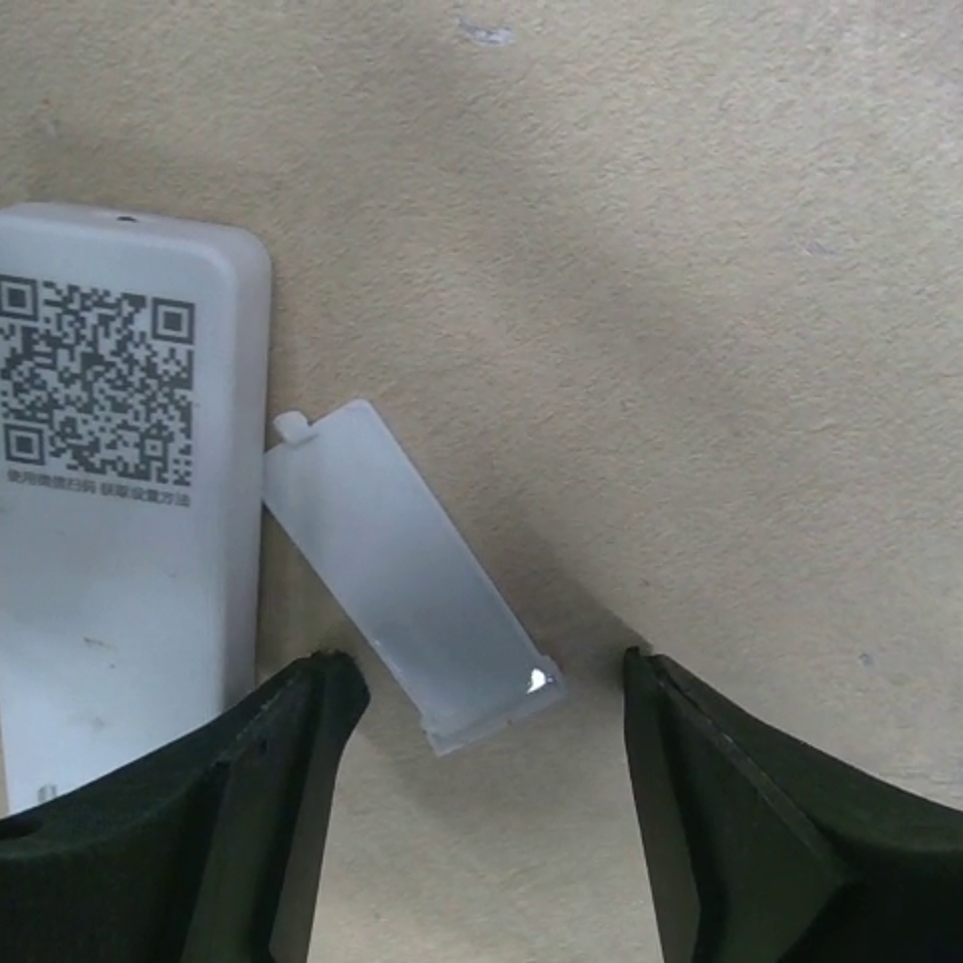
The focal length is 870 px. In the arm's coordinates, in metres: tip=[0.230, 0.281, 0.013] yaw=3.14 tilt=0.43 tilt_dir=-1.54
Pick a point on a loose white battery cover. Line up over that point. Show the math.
Loose white battery cover: at (410, 572)
Going straight down, the gripper lands at: (482, 639)
Error right in the picture ≈ -0.012 m
Error up in the picture ≈ 0.013 m
Picture right, in the arm's axes = (cos(yaw), sin(yaw)) = (cos(3.14), sin(3.14)) = (-1.000, 0.002)
Picture up, in the arm's axes = (-sin(yaw), cos(yaw)) = (-0.002, -1.000)
Move = error right × picture right + error up × picture up = -0.012 × (-1.000, 0.002) + 0.013 × (-0.002, -1.000) = (0.012, -0.013) m
New position = tip + move = (0.230, 0.281) + (0.012, -0.013) = (0.242, 0.268) m
Length of the move = √(0.012² + (-0.013)²) = 0.018 m
Lined up to begin with (within 0.02 m)? 0.018 < 0.02, so yes
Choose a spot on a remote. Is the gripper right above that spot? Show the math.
Remote: at (119, 560)
Going straight down, the gripper lands at: (482, 639)
Error right in the picture ≈ -0.050 m
Error up in the picture ≈ 0.025 m
Picture right, in the arm's axes = (cos(yaw), sin(yaw)) = (cos(3.14), sin(3.14)) = (-1.000, 0.002)
Picture up, in the arm's axes = (-sin(yaw), cos(yaw)) = (-0.002, -1.000)
Move = error right × picture right + error up × picture up = -0.050 × (-1.000, 0.002) + 0.025 × (-0.002, -1.000) = (0.050, -0.025) m
New position = tip + move = (0.230, 0.281) + (0.050, -0.025) = (0.280, 0.256) m
Length of the move = √(0.050² + (-0.025)²) = 0.056 m
Lined up (within 0.02 m)? 0.056 ≥ 0.02, so no
